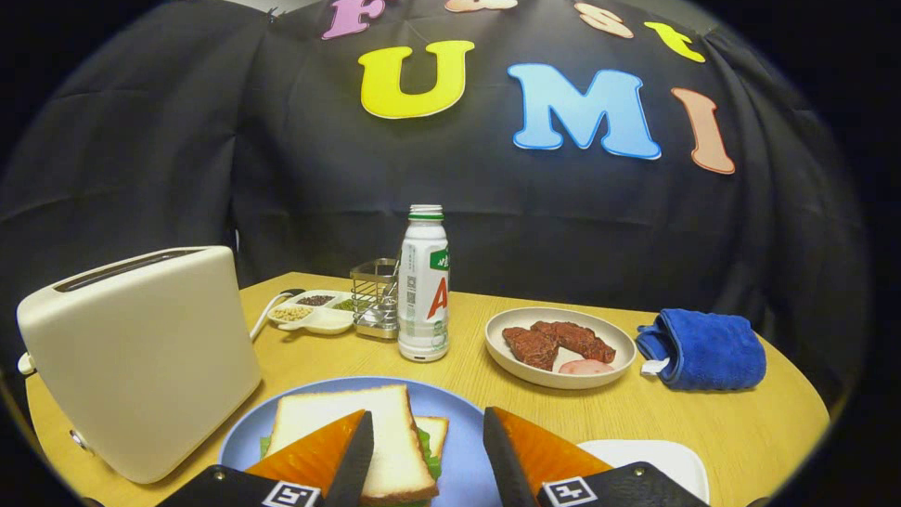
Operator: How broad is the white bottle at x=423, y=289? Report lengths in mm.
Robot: 58
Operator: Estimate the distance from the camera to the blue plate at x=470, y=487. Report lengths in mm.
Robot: 174
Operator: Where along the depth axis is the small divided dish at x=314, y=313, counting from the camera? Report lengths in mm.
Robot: 473
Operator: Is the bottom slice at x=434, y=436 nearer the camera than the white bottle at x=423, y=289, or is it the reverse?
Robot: bottom slice
